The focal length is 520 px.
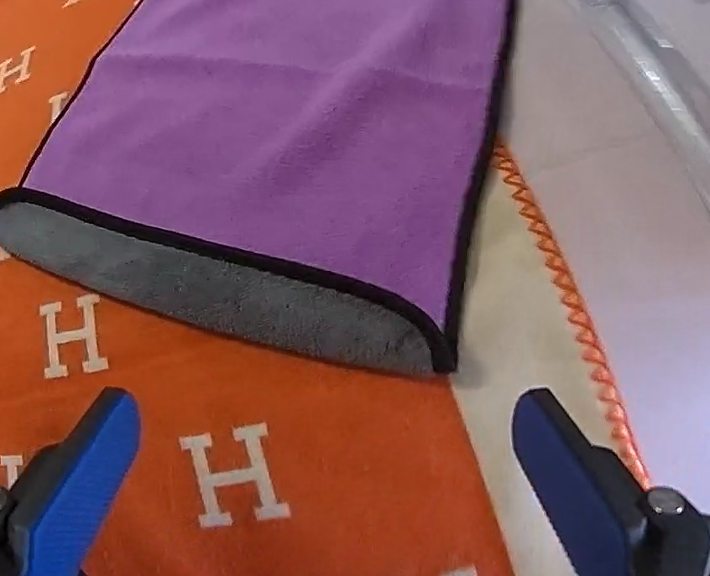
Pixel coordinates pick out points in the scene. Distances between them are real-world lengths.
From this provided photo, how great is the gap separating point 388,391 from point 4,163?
317 mm

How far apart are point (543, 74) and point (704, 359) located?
189 millimetres

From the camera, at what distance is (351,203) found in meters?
0.257

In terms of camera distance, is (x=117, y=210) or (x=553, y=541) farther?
(x=117, y=210)

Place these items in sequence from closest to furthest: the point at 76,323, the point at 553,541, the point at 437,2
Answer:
the point at 553,541, the point at 76,323, the point at 437,2

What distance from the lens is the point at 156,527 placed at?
21.6 cm

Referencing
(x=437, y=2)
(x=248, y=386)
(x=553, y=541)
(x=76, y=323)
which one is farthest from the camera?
(x=437, y=2)

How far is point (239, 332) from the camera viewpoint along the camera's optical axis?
0.235 metres

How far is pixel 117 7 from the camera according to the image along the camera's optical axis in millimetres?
355

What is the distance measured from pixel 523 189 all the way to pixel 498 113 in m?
0.047

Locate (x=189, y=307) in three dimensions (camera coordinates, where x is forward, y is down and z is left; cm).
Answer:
(23.8, 1.0, 7.9)

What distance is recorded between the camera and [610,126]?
0.864 ft

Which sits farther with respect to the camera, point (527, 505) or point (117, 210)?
point (117, 210)

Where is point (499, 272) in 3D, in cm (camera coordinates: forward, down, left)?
(24.1, -0.7, -7.0)

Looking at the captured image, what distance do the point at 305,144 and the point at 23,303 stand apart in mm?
196

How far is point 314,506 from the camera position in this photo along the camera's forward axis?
0.214 metres

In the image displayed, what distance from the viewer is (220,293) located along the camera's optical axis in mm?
234

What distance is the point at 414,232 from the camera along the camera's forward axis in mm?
248

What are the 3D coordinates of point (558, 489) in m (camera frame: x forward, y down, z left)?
(0.091, 0.040, -0.041)

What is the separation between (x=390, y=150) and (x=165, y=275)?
133 millimetres

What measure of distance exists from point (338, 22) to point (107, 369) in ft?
0.834

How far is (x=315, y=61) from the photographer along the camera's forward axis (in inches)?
11.52
